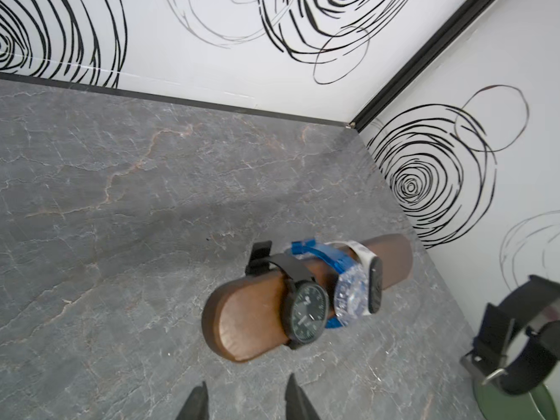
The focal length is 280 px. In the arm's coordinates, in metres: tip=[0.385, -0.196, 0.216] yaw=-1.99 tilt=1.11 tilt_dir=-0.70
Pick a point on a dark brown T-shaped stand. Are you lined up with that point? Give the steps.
Dark brown T-shaped stand: pixel (243, 331)
Where the gripper would land, going straight down: (130, 417)
Offset right in the image ≈ 0.031 m
Offset up in the image ≈ 0.039 m
Image right, in the arm's axes = (cos(yaw), sin(yaw)) = (cos(-1.99), sin(-1.99)) = (-0.407, -0.913)
Image up, in the arm's axes = (-sin(yaw), cos(yaw)) = (0.913, -0.407)
Move = offset right × image right + offset up × image up = 0.031 × (-0.407, -0.913) + 0.039 × (0.913, -0.407) = (0.023, -0.044) m
Goal = tip + move = (0.385, -0.196) + (0.023, -0.044) = (0.408, -0.240) m
Distance to move = √(0.023² + (-0.044)²) = 0.050 m
Lined up (within 0.02 m)? 0.050 ≥ 0.02, so no
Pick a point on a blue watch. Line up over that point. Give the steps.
Blue watch: pixel (350, 297)
Where the gripper would land, going straight down: (130, 417)
Offset right in the image ≈ 0.110 m
Offset up in the image ≈ 0.068 m
Image right, in the arm's axes = (cos(yaw), sin(yaw)) = (cos(-1.99), sin(-1.99)) = (-0.407, -0.913)
Image up, in the arm's axes = (-sin(yaw), cos(yaw)) = (0.913, -0.407)
Move = offset right × image right + offset up × image up = 0.110 × (-0.407, -0.913) + 0.068 × (0.913, -0.407) = (0.017, -0.128) m
Goal = tip + move = (0.385, -0.196) + (0.017, -0.128) = (0.402, -0.324) m
Distance to move = √(0.017² + (-0.128)²) = 0.129 m
Lined up to begin with (within 0.02 m)? 0.129 ≥ 0.02, so no
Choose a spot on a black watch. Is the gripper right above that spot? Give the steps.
Black watch: pixel (305, 306)
Where the gripper would land, going straight down: (130, 417)
Offset right in the image ≈ 0.074 m
Offset up in the image ≈ 0.058 m
Image right, in the arm's axes = (cos(yaw), sin(yaw)) = (cos(-1.99), sin(-1.99)) = (-0.407, -0.913)
Image up, in the arm's axes = (-sin(yaw), cos(yaw)) = (0.913, -0.407)
Move = offset right × image right + offset up × image up = 0.074 × (-0.407, -0.913) + 0.058 × (0.913, -0.407) = (0.023, -0.091) m
Goal = tip + move = (0.385, -0.196) + (0.023, -0.091) = (0.408, -0.287) m
Distance to move = √(0.023² + (-0.091)²) = 0.094 m
Lined up (within 0.02 m)? 0.094 ≥ 0.02, so no
